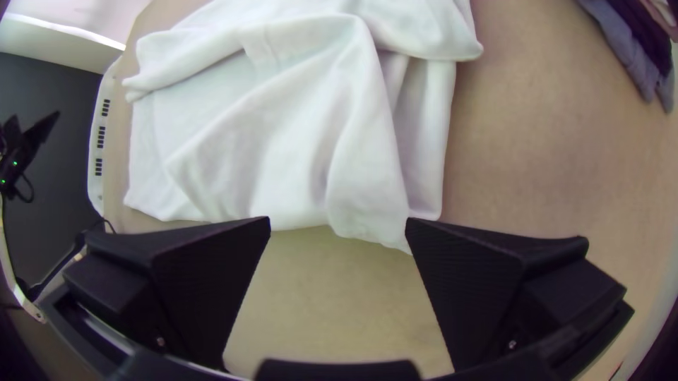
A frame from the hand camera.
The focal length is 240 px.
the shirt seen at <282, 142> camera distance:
15 cm
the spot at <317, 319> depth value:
19 cm
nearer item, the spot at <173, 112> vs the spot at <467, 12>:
the spot at <467, 12>
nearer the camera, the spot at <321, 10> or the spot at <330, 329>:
the spot at <321, 10>
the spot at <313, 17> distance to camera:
15 cm
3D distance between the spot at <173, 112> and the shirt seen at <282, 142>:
24 cm
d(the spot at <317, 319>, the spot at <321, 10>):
26 cm
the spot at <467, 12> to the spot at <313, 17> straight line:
11 cm
